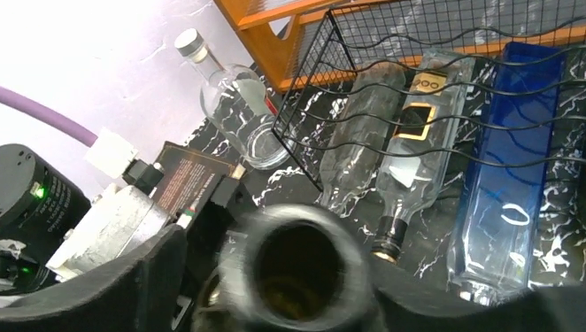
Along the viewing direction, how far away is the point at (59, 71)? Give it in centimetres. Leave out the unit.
60.1
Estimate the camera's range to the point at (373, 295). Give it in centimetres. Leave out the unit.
8.4
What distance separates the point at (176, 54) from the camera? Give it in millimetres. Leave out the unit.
725
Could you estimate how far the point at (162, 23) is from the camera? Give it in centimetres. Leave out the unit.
68.4
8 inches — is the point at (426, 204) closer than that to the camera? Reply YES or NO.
NO
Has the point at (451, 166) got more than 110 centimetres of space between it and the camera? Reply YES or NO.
NO
